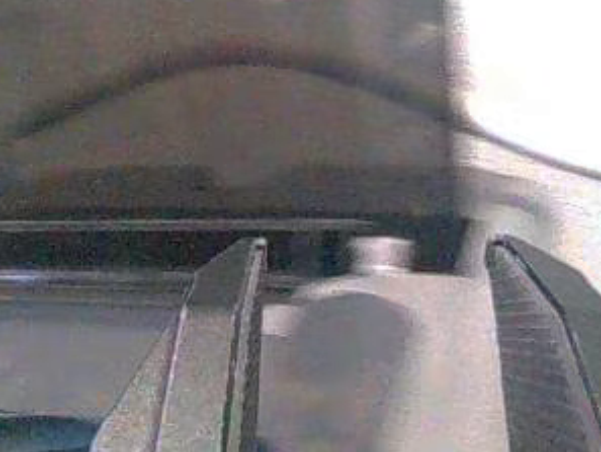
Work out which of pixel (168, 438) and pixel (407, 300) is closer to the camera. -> Pixel (168, 438)
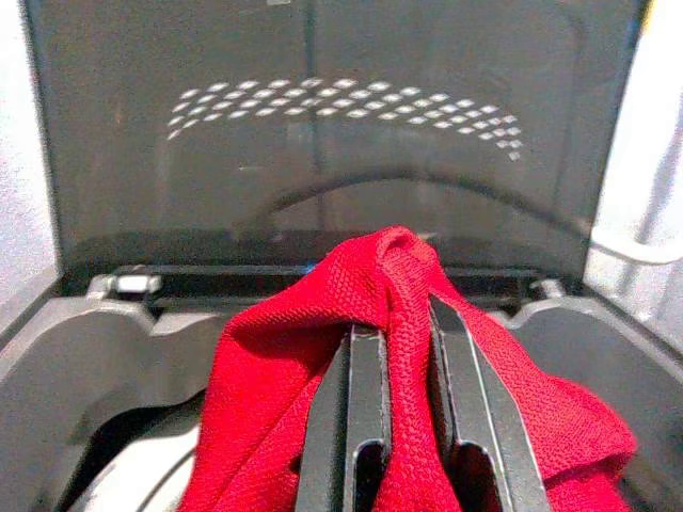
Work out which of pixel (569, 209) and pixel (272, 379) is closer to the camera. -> Pixel (272, 379)
